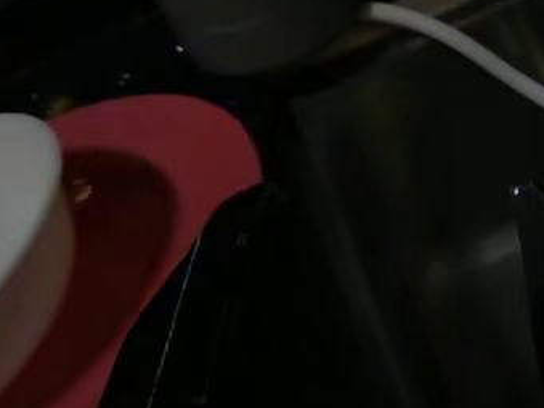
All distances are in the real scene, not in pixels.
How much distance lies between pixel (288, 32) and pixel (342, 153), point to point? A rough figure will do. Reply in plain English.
The real-world distance between pixel (288, 32) and pixel (342, 153) is approximately 69 millimeters.

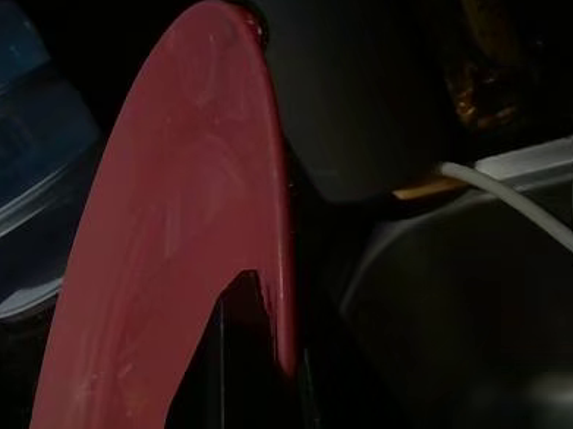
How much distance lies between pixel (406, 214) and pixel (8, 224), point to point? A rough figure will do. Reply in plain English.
The real-world distance between pixel (406, 214) and pixel (8, 224) is approximately 380 millimeters.

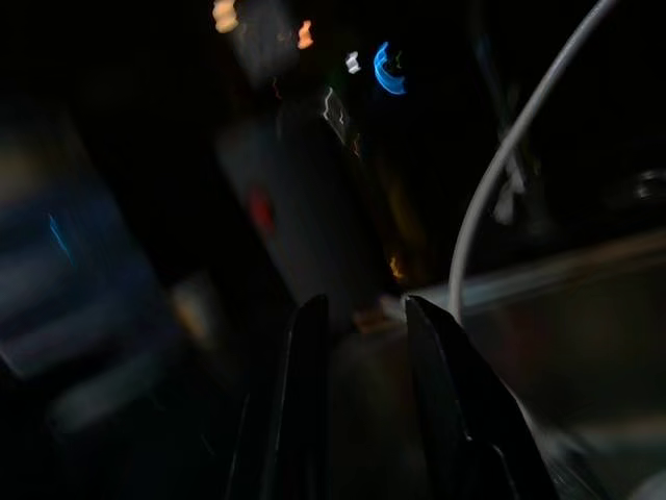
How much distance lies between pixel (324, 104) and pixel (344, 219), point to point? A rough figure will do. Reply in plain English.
The real-world distance between pixel (324, 104) and pixel (344, 219) is approximately 128 millimeters.

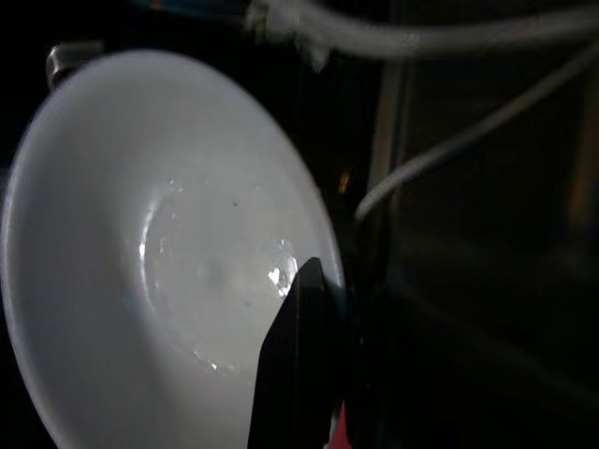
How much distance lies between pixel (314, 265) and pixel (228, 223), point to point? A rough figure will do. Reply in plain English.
The real-world distance between pixel (314, 265) and pixel (228, 223) is approximately 53 millimeters.

